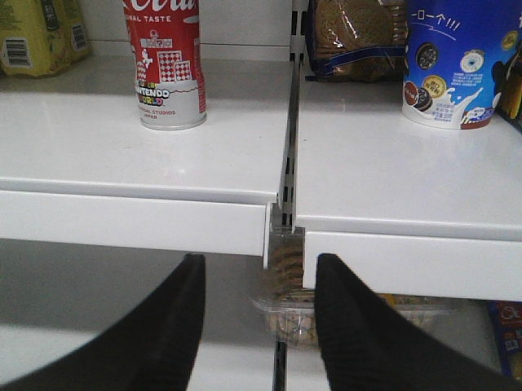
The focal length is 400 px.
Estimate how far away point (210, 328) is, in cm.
51.6
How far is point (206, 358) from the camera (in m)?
0.477
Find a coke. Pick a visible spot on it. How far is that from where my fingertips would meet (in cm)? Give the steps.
Where the fingertips would meet: at (261, 283), depth ≈ 12.0 cm
Coke: at (165, 69), depth ≈ 28.4 cm
Forward = object depth - fingertip depth = 28.4 - 12.0 = 16.4 cm
Right of the fingertips ≈ -6.7 cm
Down from the fingertips ≈ -11.0 cm
Distance = sqrt(forward^2 + right^2 + down^2) = sqrt(16.4^2 + (-6.7)^2 + (-11.0)^2) = 20.9 cm
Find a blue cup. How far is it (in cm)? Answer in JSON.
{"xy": [452, 66], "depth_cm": 28.0}
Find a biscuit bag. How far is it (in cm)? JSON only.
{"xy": [356, 37], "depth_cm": 39.5}
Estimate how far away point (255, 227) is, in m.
0.220
